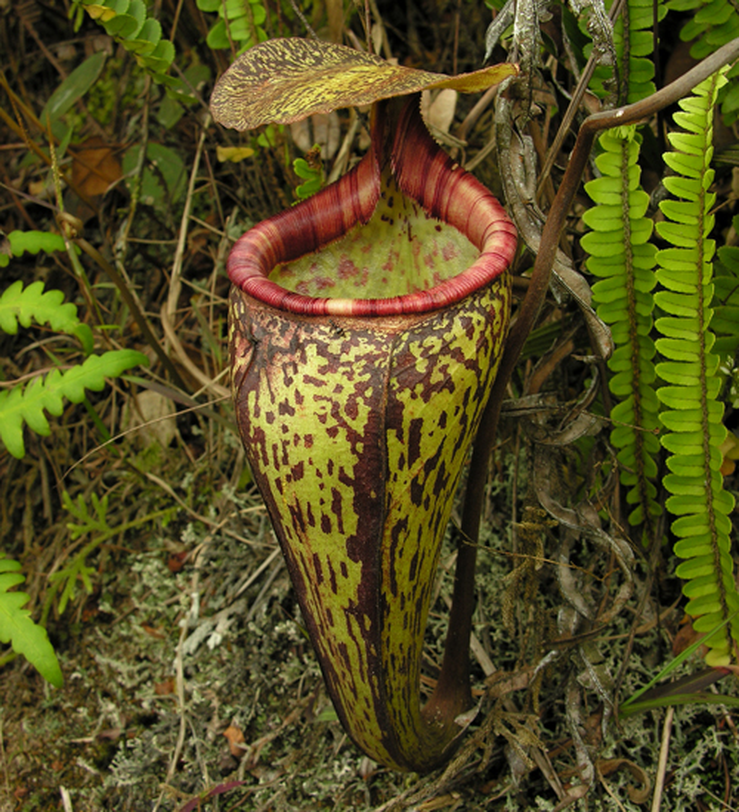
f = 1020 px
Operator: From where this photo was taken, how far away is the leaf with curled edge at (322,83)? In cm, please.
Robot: about 26.1 cm
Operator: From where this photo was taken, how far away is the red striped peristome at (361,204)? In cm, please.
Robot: about 30.7 cm
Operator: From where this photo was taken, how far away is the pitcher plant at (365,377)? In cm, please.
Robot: about 25.1 cm
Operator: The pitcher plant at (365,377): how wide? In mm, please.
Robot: about 70 mm
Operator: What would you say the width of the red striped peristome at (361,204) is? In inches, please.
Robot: about 3.1 in
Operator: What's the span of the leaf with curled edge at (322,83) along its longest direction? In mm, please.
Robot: about 80 mm
